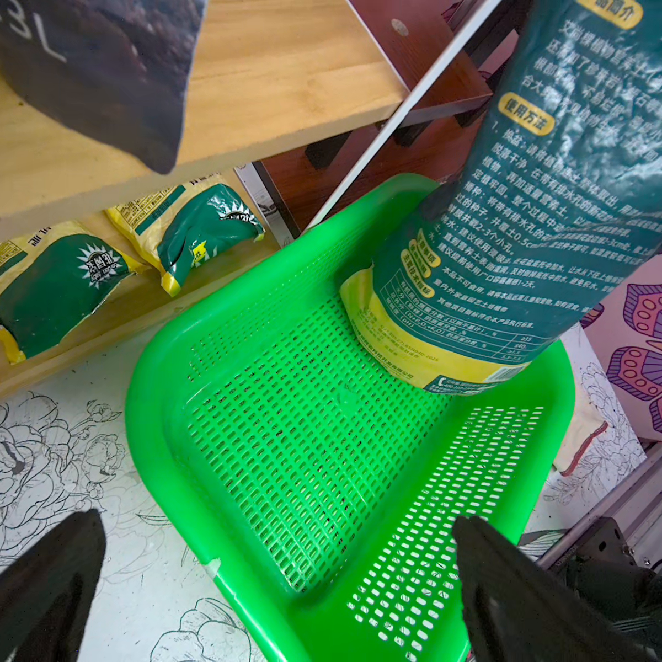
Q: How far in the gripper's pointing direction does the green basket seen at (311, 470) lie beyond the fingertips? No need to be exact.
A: 18 cm
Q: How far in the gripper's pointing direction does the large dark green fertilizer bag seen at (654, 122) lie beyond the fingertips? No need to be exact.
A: 13 cm
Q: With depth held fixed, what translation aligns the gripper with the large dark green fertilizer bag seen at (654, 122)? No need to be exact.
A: Right 17 cm, then up 9 cm
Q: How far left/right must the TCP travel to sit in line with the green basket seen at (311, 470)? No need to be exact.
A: Right 3 cm
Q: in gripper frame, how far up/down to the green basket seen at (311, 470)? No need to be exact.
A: Down 17 cm
